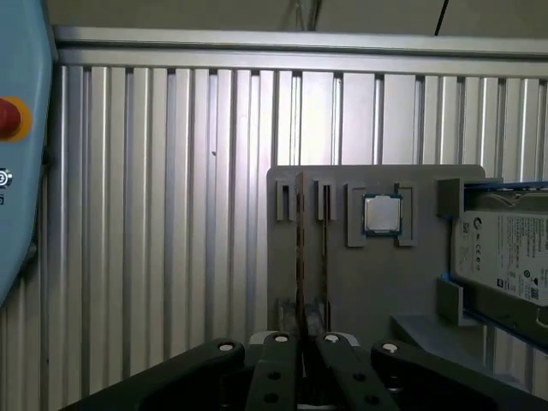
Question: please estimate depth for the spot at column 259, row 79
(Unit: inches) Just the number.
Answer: 12.5

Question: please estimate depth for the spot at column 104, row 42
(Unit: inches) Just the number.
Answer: 12.4

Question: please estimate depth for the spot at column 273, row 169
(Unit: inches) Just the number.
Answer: 12.4

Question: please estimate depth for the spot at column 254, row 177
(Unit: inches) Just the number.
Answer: 12.6

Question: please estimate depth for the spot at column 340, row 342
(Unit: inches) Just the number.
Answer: 4.4

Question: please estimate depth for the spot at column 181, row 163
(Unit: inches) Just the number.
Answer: 12.5

